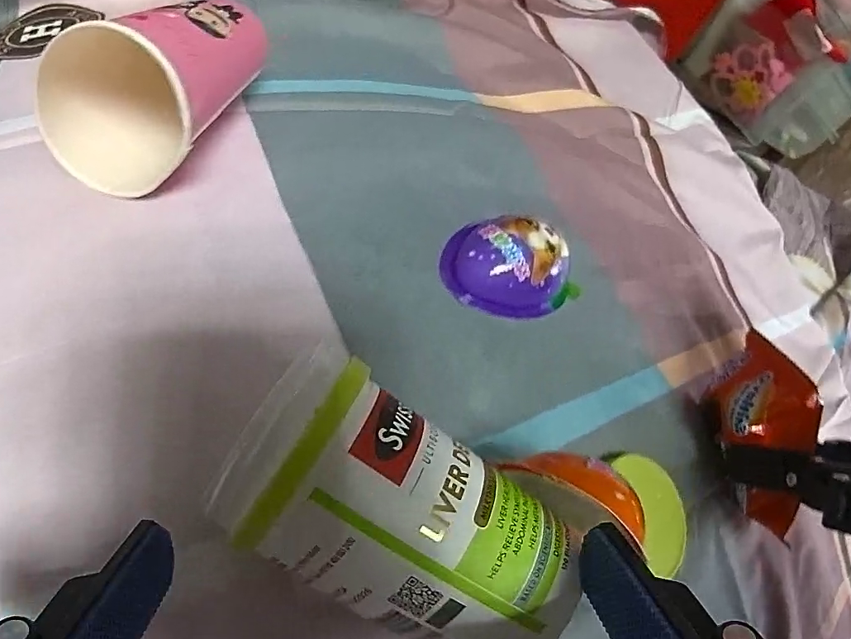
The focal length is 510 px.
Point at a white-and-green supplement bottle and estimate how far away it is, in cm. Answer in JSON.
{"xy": [411, 504], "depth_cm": 10.2}
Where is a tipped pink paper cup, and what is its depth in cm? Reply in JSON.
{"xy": [139, 92], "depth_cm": 16.4}
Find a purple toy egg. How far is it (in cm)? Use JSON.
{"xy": [508, 258], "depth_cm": 19.2}
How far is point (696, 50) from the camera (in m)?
0.500
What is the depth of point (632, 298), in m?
0.243
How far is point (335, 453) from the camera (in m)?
0.100
